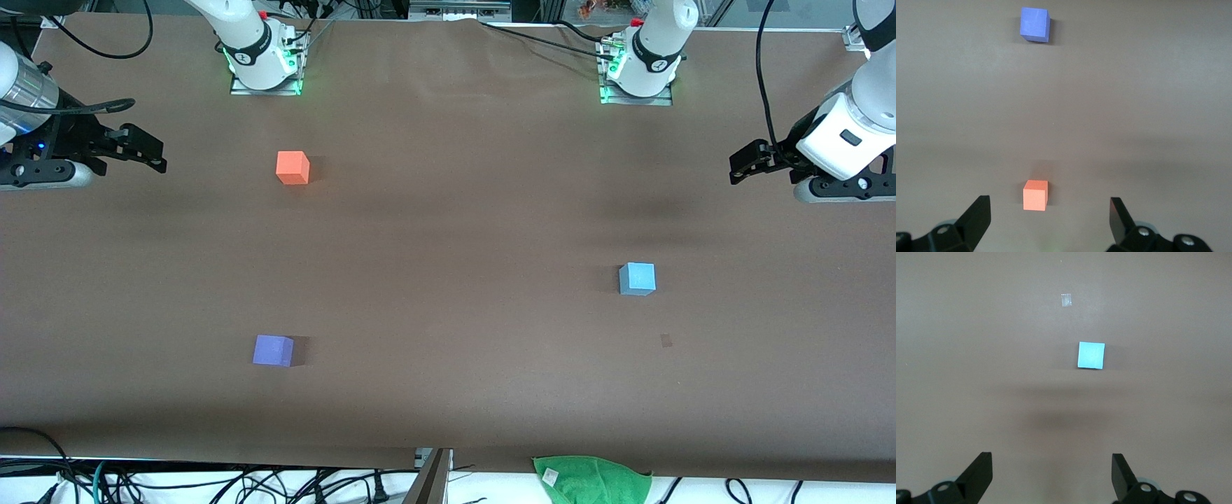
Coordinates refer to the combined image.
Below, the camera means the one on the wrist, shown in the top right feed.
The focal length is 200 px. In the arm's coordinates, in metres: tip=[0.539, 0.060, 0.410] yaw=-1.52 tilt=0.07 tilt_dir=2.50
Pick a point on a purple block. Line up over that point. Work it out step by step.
Purple block: at (1035, 23)
Going straight down, the gripper lands at: (1066, 123)
Error right in the picture ≈ -0.067 m
Error up in the picture ≈ 0.242 m
Picture right, in the arm's axes = (cos(yaw), sin(yaw)) = (cos(-1.52), sin(-1.52)) = (0.051, -0.999)
Picture up, in the arm's axes = (-sin(yaw), cos(yaw)) = (0.999, 0.051)
Move = error right × picture right + error up × picture up = -0.067 × (0.051, -0.999) + 0.242 × (0.999, 0.051) = (0.238, 0.079) m
New position = tip + move = (0.539, 0.060) + (0.238, 0.079) = (0.777, 0.139) m
Distance to move = √(0.238² + 0.079²) = 0.251 m
Lined up to begin with (within 0.02 m)? 0.251 ≥ 0.02, so no
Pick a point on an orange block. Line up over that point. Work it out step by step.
Orange block: at (1036, 196)
Going straight down, the gripper lands at: (1066, 123)
Error right in the picture ≈ -0.084 m
Error up in the picture ≈ -0.192 m
Picture right, in the arm's axes = (cos(yaw), sin(yaw)) = (cos(-1.52), sin(-1.52)) = (0.051, -0.999)
Picture up, in the arm's axes = (-sin(yaw), cos(yaw)) = (0.999, 0.051)
Move = error right × picture right + error up × picture up = -0.084 × (0.051, -0.999) + (-0.192) × (0.999, 0.051) = (-0.196, 0.074) m
New position = tip + move = (0.539, 0.060) + (-0.196, 0.074) = (0.343, 0.134) m
Distance to move = √((-0.196)² + 0.074²) = 0.210 m
Lined up to begin with (within 0.02 m)? 0.210 ≥ 0.02, so no
